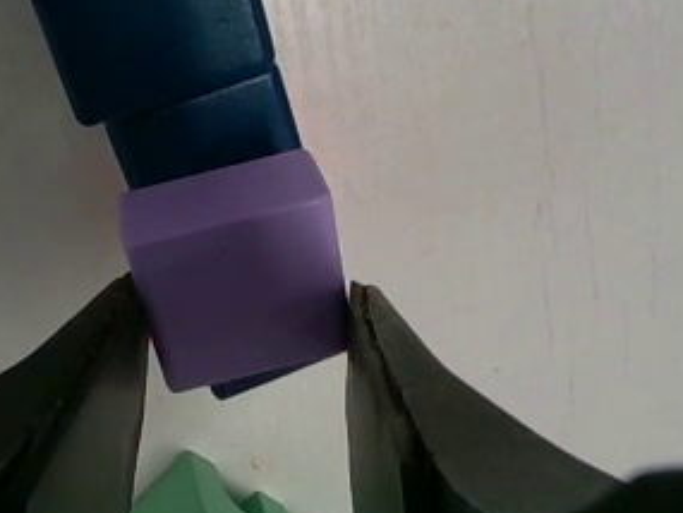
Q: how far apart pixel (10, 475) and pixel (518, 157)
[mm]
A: approx 169 mm
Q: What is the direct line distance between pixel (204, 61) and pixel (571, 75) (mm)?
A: ~116 mm
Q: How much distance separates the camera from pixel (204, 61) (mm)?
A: 130 mm or so.
